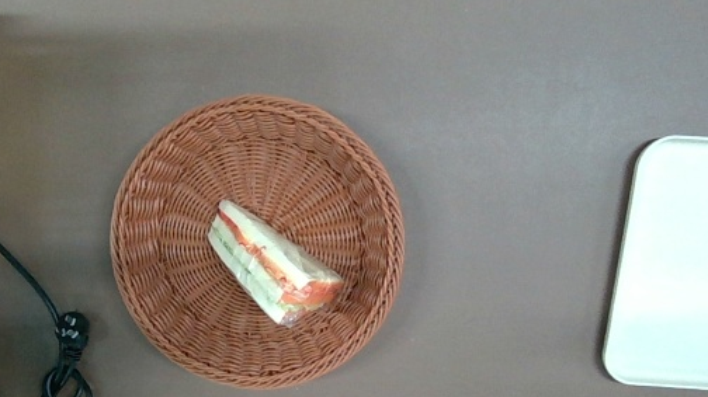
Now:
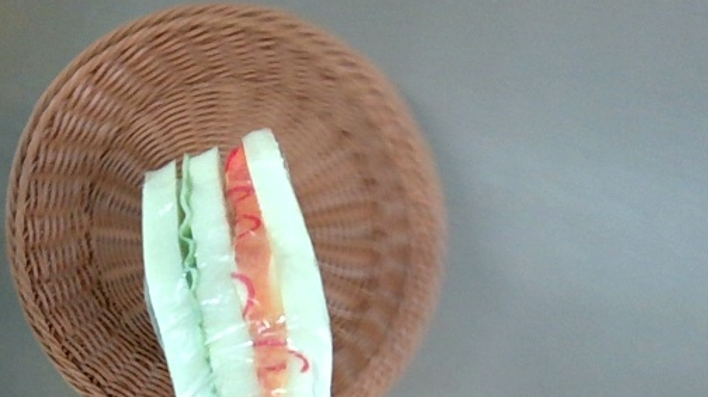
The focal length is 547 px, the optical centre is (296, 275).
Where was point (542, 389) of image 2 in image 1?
[489, 263]
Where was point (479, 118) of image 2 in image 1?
[388, 113]
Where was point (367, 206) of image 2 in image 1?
[341, 190]
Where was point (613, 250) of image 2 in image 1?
[496, 163]
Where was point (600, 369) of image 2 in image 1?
[517, 237]
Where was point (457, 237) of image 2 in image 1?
[402, 189]
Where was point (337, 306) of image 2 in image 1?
[346, 259]
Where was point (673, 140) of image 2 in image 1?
[504, 87]
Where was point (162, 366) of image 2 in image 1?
[247, 343]
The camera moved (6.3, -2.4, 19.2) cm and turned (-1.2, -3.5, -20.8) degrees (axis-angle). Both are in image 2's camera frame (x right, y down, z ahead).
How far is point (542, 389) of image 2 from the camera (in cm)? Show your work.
In image 1: (489, 263)
Lens distortion: small
Corrected for the turn = (489, 263) rotated by (1.2, 3.5, 20.8) degrees = (520, 328)
Shift in y = 328 - 389 = -61 px
Pixels from centre = 328 - 275 = 53 px
Depth = (focal length * move down - pixels from centre * move ahead) / shift = (547 * (-2.4) - 53 * 19.2) / (-61) = (-1312.8 - 1017.6) / (-61) = -2330.4 / (-61) = 38.2 cm
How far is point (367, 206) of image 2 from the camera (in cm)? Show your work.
In image 1: (341, 190)
Lens distortion: small
Corrected for the turn = (341, 190) rotated by (1.2, 3.5, 20.8) degrees = (404, 206)
Shift in x = 404 - 367 = 37 px
Pixels from centre = 404 - 296 = 108 px
Depth = (focal length * move right - pixels from centre * move ahead) / shift = (547 * 6.3 - 108 * 19.2) / 37 = (3446.1 - 2073.6) / 37 = 1372.5 / 37 = 37.1 cm
